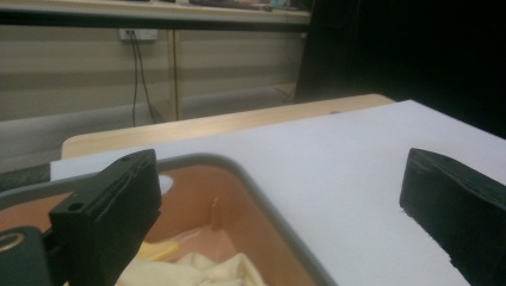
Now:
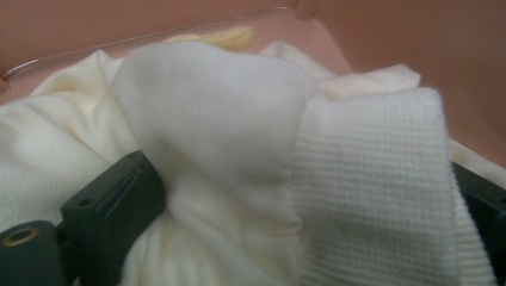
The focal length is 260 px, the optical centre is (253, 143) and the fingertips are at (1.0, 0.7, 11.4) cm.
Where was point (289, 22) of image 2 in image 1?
[207, 232]
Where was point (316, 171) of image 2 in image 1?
out of view
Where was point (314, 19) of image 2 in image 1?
[221, 230]
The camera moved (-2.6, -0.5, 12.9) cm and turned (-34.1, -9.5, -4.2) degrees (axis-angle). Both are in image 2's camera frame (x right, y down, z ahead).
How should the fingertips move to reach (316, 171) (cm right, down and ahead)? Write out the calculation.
Same point in image 1: out of view, so can't triangulate
Depth by eye ≈ 5.5 cm
Right of the camera = (x - centre x) * depth / focal length = (316 - 253) * 5.5 / 260 = 1.3 cm
Down from the camera = (y - centre y) * depth / focal length = (171 - 143) * 5.5 / 260 = 0.6 cm
Offset = (right, down, depth) - fingertips = (1.3, 0.6, 5.5) - (1.0, 0.7, 11.4) = (0.3, -0.1, -5.9) cm
Between the fingers? no
